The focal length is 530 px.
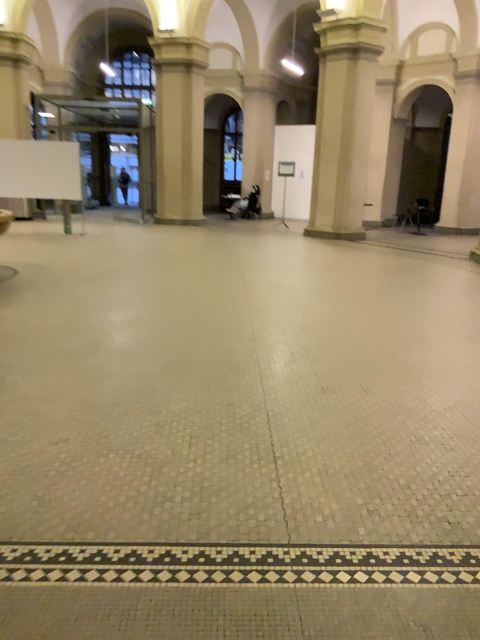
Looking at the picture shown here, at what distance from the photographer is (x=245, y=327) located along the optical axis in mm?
4770

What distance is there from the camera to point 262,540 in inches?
79.8

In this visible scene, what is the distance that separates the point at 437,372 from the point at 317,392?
3.41ft

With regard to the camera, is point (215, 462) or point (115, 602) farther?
point (215, 462)

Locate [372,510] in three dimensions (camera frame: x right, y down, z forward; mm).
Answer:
(559, 825, 2227)

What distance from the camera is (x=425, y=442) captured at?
9.30 ft

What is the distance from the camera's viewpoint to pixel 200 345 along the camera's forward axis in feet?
14.1

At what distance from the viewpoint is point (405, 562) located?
1.92 meters

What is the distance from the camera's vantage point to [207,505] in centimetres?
224

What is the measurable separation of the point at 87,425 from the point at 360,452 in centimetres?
146

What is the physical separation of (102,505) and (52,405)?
1.11m

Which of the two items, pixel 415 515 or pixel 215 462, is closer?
pixel 415 515

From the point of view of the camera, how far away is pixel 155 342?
4.31 metres

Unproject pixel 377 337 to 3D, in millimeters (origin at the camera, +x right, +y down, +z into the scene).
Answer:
(1203, 213, 4621)

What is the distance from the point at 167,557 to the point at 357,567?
26.7 inches

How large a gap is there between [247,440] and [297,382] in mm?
897

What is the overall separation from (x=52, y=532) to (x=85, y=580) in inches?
11.5

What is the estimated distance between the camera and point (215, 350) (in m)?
4.19

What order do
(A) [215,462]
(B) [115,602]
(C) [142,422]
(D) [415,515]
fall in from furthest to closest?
(C) [142,422] > (A) [215,462] > (D) [415,515] > (B) [115,602]

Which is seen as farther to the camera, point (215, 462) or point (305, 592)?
point (215, 462)

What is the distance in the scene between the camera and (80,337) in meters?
4.38

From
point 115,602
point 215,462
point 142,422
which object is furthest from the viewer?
point 142,422

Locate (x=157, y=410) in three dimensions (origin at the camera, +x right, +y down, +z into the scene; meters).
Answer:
(-0.48, 0.57, 3.13)
